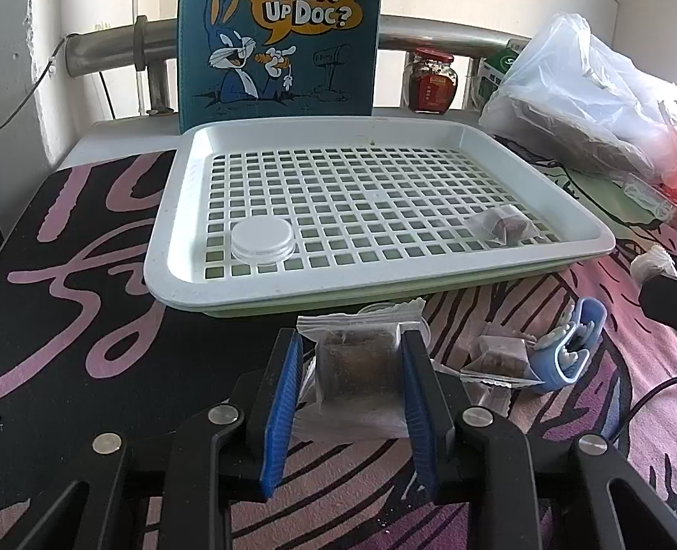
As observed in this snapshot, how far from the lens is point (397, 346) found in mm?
121

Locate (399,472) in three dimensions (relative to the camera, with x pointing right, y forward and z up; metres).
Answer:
(0.025, 0.149, -0.084)

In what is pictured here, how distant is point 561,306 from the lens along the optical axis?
9.19 inches

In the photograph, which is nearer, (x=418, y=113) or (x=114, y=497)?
(x=114, y=497)

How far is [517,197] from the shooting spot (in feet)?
1.078

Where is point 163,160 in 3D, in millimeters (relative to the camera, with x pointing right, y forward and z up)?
(-172, 347, 109)

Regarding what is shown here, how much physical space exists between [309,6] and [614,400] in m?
0.499

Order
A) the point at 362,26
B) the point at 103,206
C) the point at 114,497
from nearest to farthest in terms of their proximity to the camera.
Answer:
the point at 114,497, the point at 103,206, the point at 362,26

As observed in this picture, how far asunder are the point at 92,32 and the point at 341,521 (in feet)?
1.989

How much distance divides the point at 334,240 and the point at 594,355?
0.184 meters

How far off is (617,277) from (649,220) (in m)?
0.161

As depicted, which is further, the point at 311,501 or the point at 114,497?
the point at 311,501

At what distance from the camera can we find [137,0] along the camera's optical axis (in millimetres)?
750

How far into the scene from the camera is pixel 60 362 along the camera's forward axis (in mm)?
168

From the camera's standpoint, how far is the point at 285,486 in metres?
0.142

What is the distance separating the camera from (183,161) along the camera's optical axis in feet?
0.924

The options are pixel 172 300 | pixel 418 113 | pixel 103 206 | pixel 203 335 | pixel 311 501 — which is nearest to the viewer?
pixel 311 501

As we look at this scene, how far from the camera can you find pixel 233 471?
0.229 ft

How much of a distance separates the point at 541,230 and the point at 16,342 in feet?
1.243

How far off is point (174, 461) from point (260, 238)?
0.177 m

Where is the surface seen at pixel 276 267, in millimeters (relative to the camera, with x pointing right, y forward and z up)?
(-36, 229, 4)

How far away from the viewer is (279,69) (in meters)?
0.436

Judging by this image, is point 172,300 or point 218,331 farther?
point 218,331
